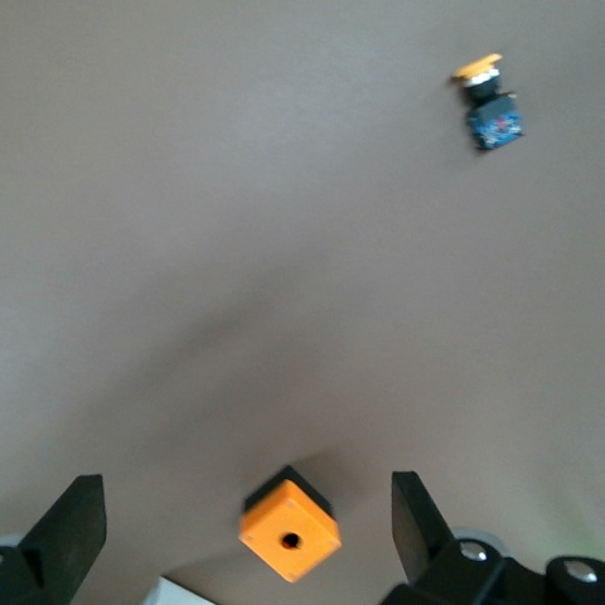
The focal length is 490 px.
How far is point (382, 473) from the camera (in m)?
0.553
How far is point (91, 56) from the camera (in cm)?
44.1
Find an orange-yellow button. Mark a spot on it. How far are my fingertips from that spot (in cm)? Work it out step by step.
Where the fingertips would meet: at (247, 482), depth: about 16.4 cm
Orange-yellow button: at (286, 528), depth: about 49.7 cm
Ahead = object depth - fingertip depth = 49.7 - 16.4 = 33.3 cm
Right of the fingertips: about 1.8 cm
Down from the fingertips: about 17.0 cm
Straight-line distance = sqrt(ahead^2 + right^2 + down^2) = sqrt(33.3^2 + 1.8^2 + 17.0^2) = 37.4 cm
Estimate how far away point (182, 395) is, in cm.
52.5
